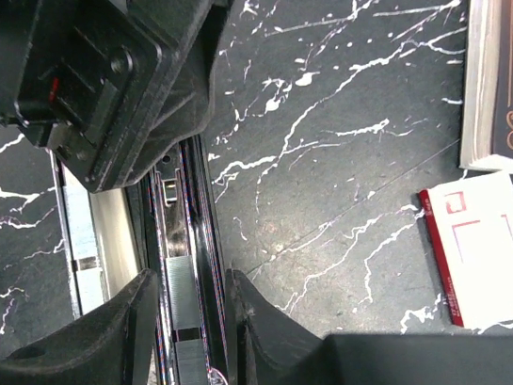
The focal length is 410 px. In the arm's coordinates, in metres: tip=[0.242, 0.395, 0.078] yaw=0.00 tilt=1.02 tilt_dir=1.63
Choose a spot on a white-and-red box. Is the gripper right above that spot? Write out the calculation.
White-and-red box: pixel (474, 218)
Where the gripper would land: (198, 280)
Offset right in the picture ~ 0.129 m
Offset up in the picture ~ 0.027 m
Picture right, in the arm's axes = (cos(yaw), sin(yaw)) = (cos(0.00), sin(0.00)) = (1.000, 0.000)
Picture up, in the arm's axes = (-sin(yaw), cos(yaw)) = (0.000, 1.000)
Move = offset right * picture right + offset up * picture up = 0.129 * (1.000, 0.000) + 0.027 * (0.000, 1.000) = (0.129, 0.027) m
Target = tip + move = (0.242, 0.395) + (0.129, 0.027) = (0.371, 0.422) m
Length of the move = sqrt(0.129**2 + 0.027**2) = 0.132 m
Lined up (within 0.02 m)? 0.132 >= 0.02, so no
